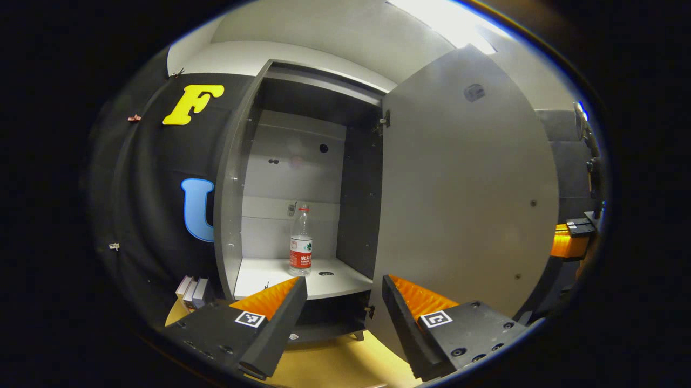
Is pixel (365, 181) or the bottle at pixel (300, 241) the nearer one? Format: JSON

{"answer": "bottle at pixel (300, 241)"}

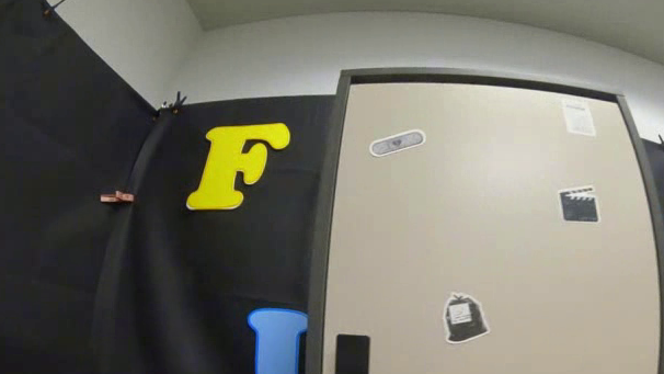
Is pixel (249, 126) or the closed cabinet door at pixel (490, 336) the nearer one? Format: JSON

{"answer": "closed cabinet door at pixel (490, 336)"}

